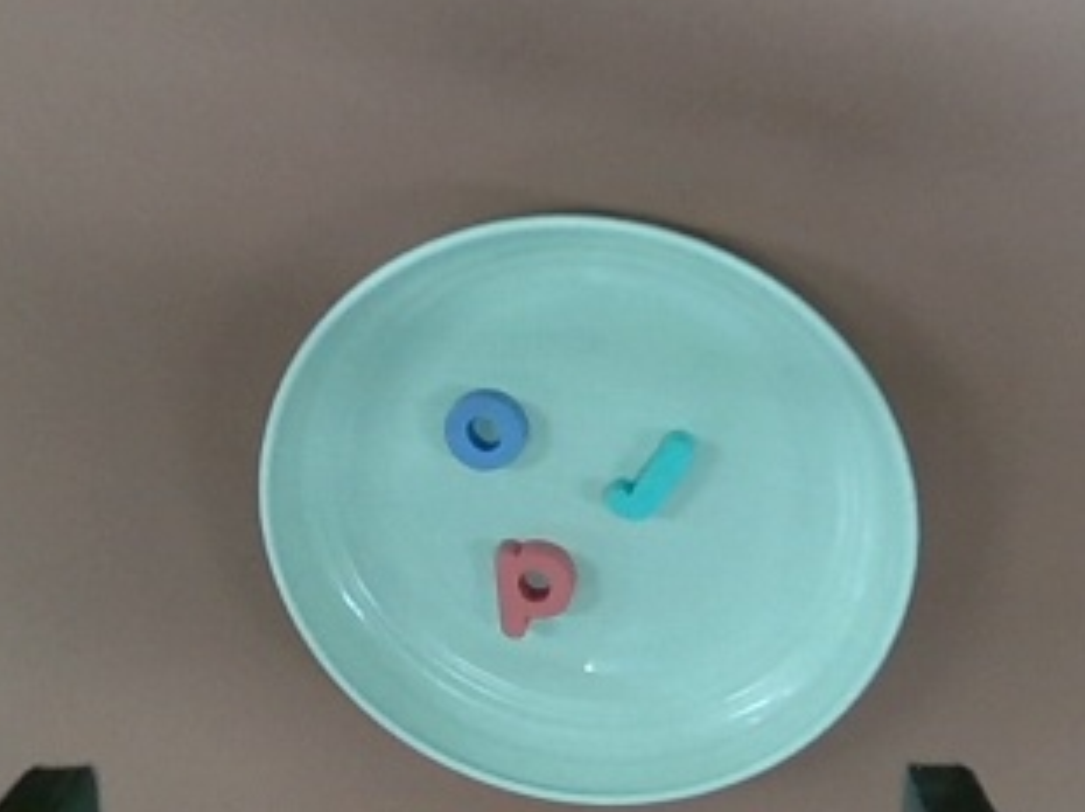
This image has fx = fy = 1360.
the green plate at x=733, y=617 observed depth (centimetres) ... 43.0
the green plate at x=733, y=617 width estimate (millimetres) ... 196
